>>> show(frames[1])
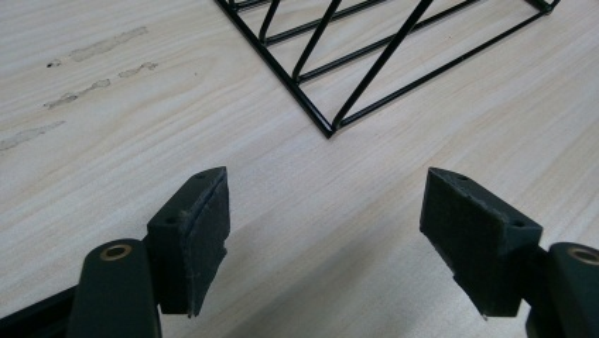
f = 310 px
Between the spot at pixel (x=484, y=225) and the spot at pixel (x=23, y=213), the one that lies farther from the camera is the spot at pixel (x=23, y=213).
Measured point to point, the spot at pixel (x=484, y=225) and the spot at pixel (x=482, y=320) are seven centimetres apart.
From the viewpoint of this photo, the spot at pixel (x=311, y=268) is twelve centimetres away.
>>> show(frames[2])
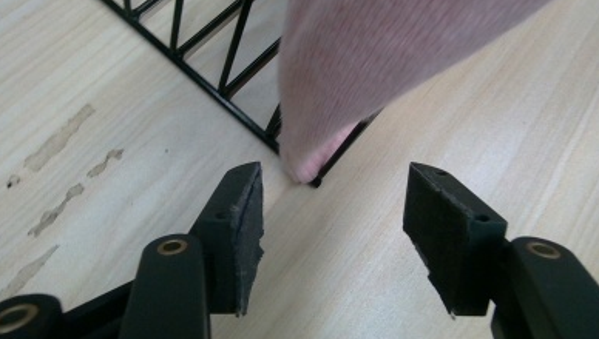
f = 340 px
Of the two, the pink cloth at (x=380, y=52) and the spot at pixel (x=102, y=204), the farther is the spot at pixel (x=102, y=204).
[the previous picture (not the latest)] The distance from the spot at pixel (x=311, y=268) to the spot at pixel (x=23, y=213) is eleven centimetres.
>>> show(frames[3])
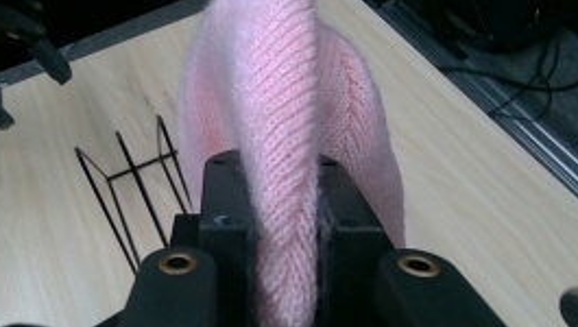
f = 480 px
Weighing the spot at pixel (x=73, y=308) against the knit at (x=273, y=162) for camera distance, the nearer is the knit at (x=273, y=162).
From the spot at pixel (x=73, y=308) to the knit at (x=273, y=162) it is forty-two centimetres.
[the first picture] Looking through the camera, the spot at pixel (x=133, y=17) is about seventeen centimetres away.
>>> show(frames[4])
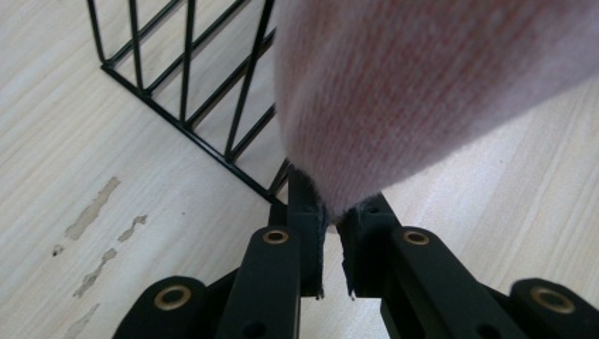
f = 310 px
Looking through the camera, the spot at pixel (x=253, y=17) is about twenty centimetres away.
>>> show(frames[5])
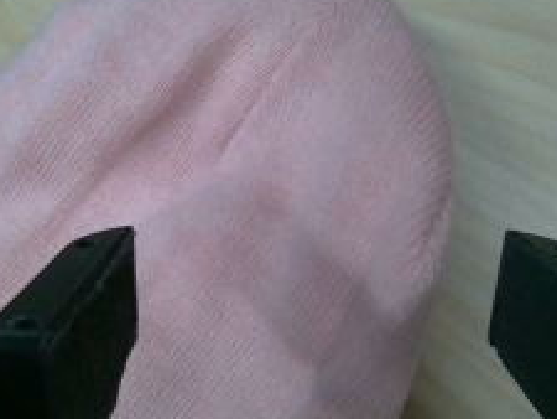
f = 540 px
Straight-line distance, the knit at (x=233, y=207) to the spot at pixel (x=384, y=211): four centimetres.
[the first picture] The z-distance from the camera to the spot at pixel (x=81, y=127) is fourteen centimetres.
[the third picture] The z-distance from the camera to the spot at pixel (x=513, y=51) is one hundred sixty-one centimetres.
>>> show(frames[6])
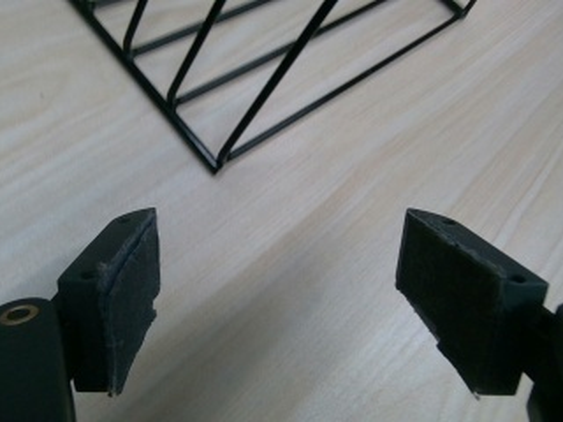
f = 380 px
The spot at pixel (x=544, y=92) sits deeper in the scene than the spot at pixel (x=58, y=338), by eighteen centimetres.
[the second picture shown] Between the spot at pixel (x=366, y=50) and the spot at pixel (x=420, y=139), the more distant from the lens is the spot at pixel (x=420, y=139).
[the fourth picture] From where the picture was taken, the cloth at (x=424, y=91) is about six centimetres away.
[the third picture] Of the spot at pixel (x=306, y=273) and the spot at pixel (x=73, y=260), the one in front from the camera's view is the spot at pixel (x=306, y=273).
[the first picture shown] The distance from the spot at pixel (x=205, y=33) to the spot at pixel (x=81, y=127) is eight centimetres.
